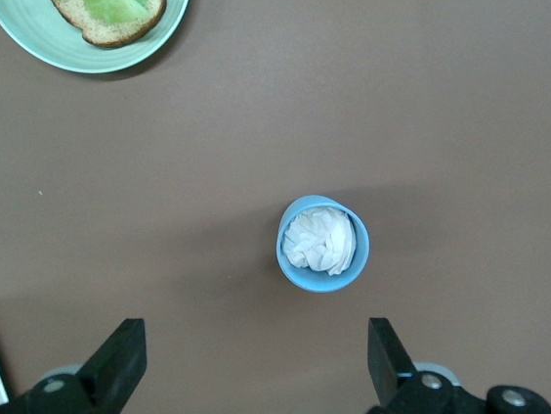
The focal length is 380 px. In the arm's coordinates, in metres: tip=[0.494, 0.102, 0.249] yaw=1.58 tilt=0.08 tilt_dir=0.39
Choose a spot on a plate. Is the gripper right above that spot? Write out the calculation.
Plate: pixel (17, 0)
Spot straight below the gripper: (265, 201)
Gap right in the image ≈ -0.239 m
Gap up in the image ≈ 0.209 m
Image right, in the arm's axes = (cos(yaw), sin(yaw)) = (cos(1.58), sin(1.58)) = (-0.009, 1.000)
Image up, in the arm's axes = (-sin(yaw), cos(yaw)) = (-1.000, -0.009)
Move = gap right × image right + gap up × image up = -0.239 × (-0.009, 1.000) + 0.209 × (-1.000, -0.009) = (-0.207, -0.241) m
Goal = tip + move = (0.494, 0.102) + (-0.207, -0.241) = (0.287, -0.139) m
Length of the move = √((-0.207)² + (-0.241)²) = 0.318 m
Lined up (within 0.02 m)? 0.318 ≥ 0.02, so no
